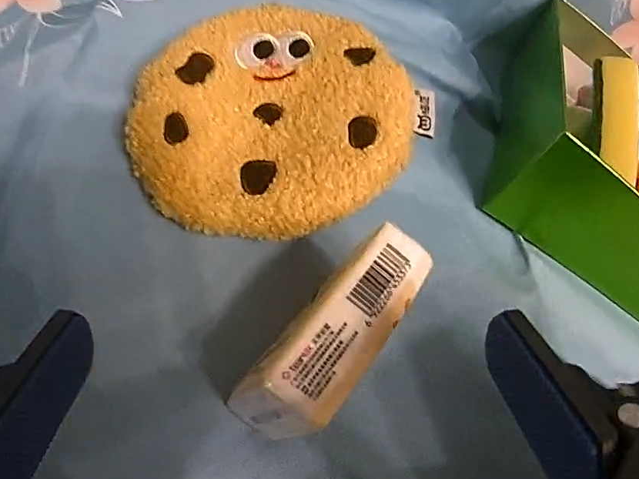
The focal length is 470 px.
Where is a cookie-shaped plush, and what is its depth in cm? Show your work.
Position in the image: (274, 119)
Opposite edges: (132, 107), (412, 136)
Size in pixels = √((412 - 132)² + (136 - 107)²) = 281 px
Physical size ≈ 11.6 cm
Distance = focal length × physical size / size in pixels = 470 × 11.6 / 281 = 19.4 cm
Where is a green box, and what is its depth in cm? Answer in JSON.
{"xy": [552, 189], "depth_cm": 21.8}
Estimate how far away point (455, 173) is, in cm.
26.1
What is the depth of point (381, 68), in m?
0.19
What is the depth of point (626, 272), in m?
0.23
